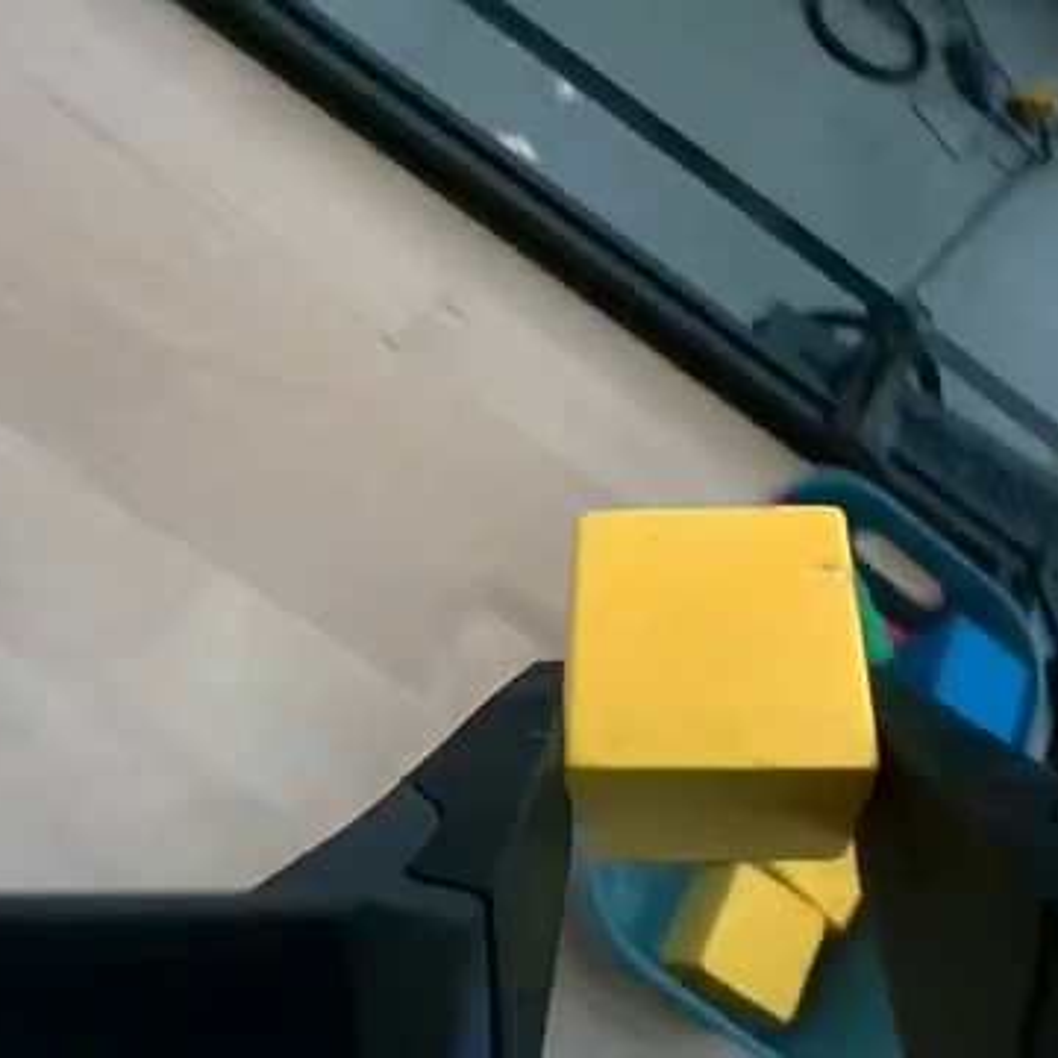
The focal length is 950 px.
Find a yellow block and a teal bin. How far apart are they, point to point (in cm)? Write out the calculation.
Yellow block: at (718, 695), depth ≈ 9.3 cm
Teal bin: at (627, 891), depth ≈ 25.8 cm
Difference in the image plane ≈ 8.2 cm
Depth difference = 25.8 − 9.3 = 16.5 cm
Total distance = √(difference in the image plane² + depth difference²) = √(8.2² + 16.5²) = 18.4 cm
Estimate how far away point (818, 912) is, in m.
0.256
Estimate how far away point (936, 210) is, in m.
1.906
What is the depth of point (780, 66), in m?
1.886
